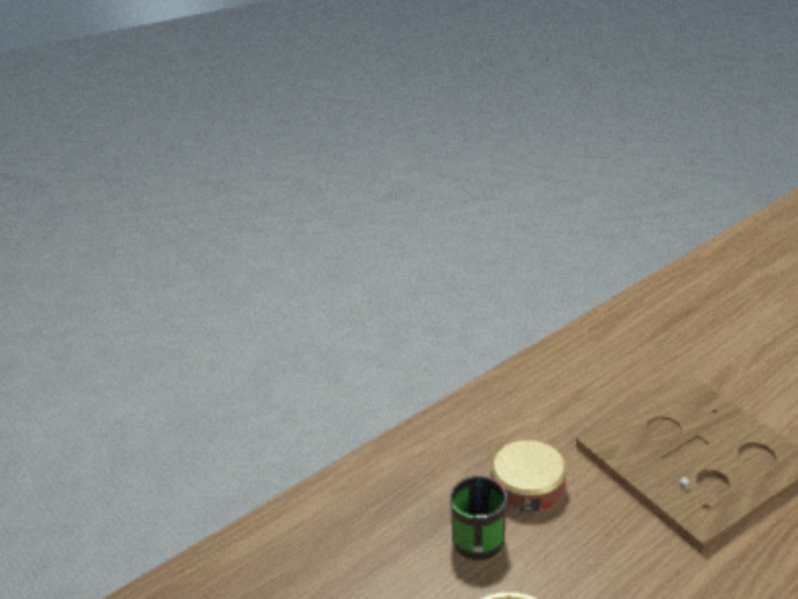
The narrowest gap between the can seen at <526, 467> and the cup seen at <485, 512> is 0.023 m.
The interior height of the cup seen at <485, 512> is 0.058 m.
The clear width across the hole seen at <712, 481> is 0.038 m.
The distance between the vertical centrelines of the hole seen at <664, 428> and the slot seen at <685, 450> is 0.043 m.
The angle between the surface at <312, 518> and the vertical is 90 degrees.
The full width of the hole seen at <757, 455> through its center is 0.045 m.
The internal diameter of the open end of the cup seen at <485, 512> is 0.055 m.
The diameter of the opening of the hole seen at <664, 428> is 0.043 m.
